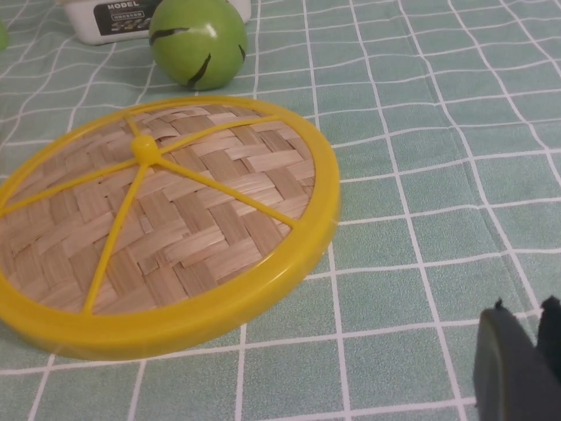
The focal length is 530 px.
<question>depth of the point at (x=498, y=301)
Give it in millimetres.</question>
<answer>about 247 millimetres</answer>
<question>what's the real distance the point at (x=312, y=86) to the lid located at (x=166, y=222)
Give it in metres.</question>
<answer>about 0.201 metres</answer>
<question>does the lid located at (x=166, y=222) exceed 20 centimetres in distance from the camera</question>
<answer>yes</answer>
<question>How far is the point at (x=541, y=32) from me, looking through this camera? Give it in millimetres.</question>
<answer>about 448 millimetres</answer>
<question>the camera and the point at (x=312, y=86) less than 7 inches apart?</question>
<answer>no</answer>
